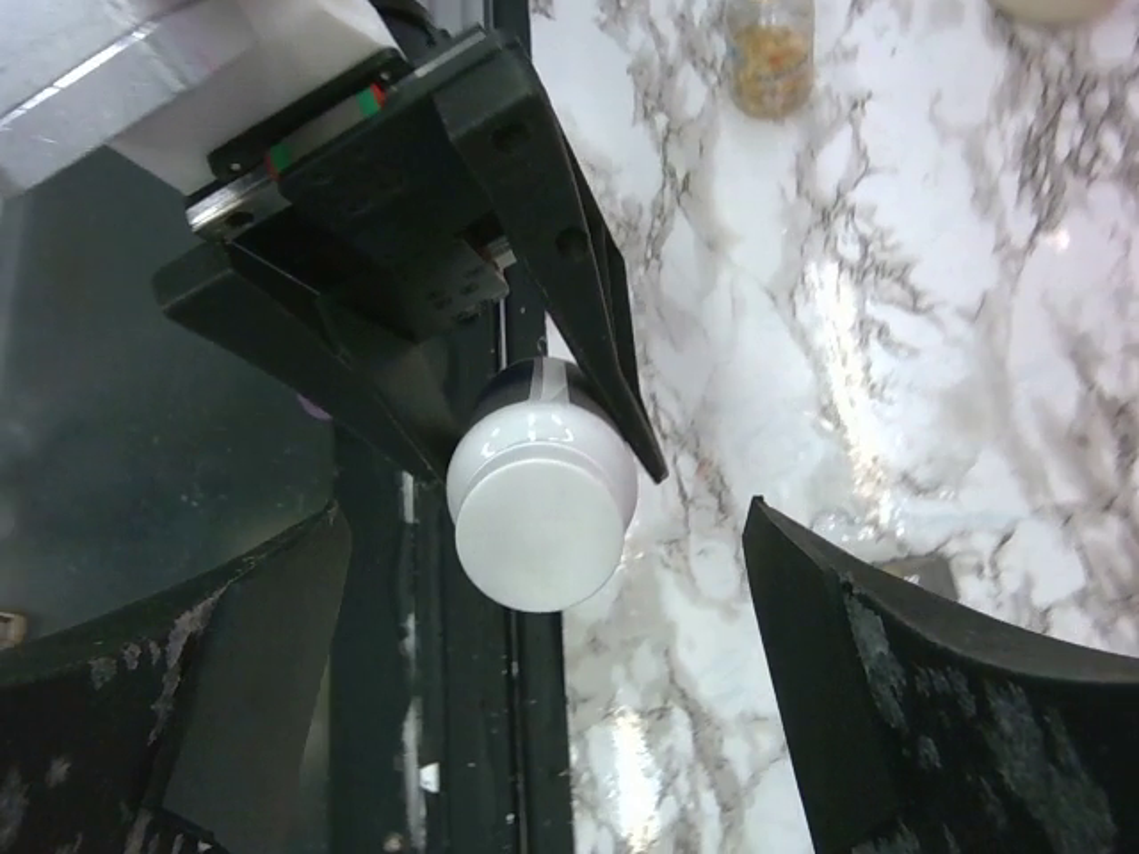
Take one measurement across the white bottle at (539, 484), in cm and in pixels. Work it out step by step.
Physical size ≈ 4.7 cm
Edge pixels: (447, 484), (636, 484)
Size in pixels = 636 - 447 = 189 px
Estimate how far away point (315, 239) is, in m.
0.18
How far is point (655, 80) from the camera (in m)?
0.48
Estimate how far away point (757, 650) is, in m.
0.38
